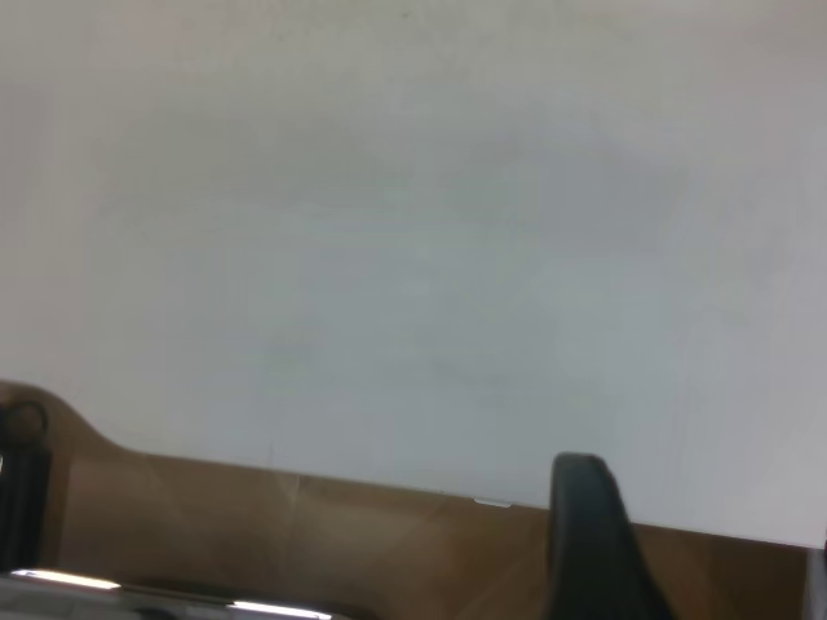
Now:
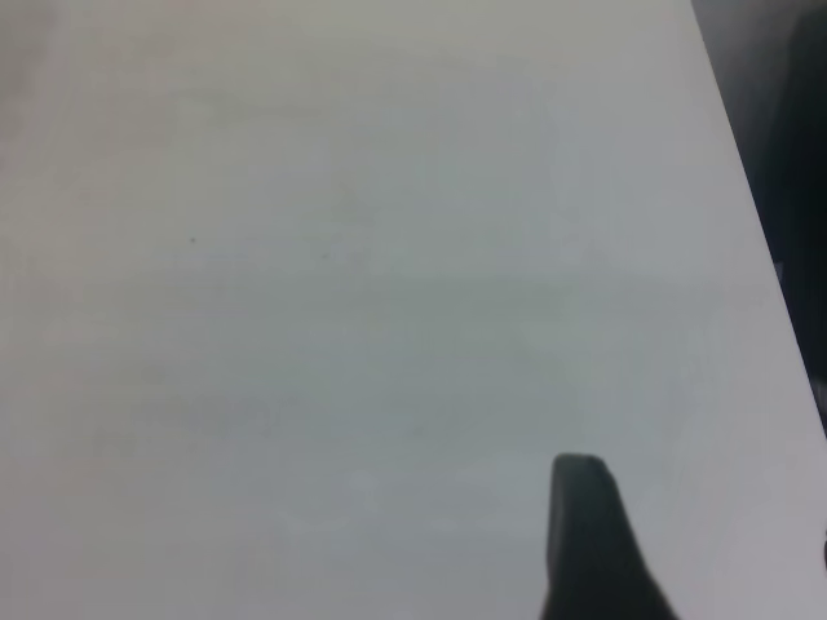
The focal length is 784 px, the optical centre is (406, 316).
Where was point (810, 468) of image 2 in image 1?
out of view
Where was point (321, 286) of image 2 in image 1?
[401, 55]
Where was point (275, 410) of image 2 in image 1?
[335, 195]
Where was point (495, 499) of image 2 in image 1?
[558, 328]
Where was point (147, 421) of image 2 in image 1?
[197, 187]
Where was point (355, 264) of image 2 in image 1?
[445, 32]
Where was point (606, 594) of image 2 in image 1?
on the gripper
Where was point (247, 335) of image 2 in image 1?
[312, 103]
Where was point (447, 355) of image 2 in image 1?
[533, 161]
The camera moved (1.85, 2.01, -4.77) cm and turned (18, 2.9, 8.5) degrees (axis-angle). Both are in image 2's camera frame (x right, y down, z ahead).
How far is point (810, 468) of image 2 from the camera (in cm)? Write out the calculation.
Match in image 1: out of view, so can't triangulate
Estimated depth ≈ 45.5 cm
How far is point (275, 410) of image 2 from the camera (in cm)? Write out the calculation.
Match in image 1: (335, 195)
Lens distortion: small
Corrected for the turn = (335, 195) rotated by (-18, -2.9, -8.5) degrees = (295, 458)
Shift in y = 458 − 410 = 48 px
Pixels from centre = 458 − 316 = 142 px
Depth = (focal length × move down − pixels from centre × move ahead) / shift = (784 × 2.01 − 142 × (-4.77)) / 48 = (1575.84 − (-677.34)) / 48 = 2253.18 / 48 = 46.9 cm
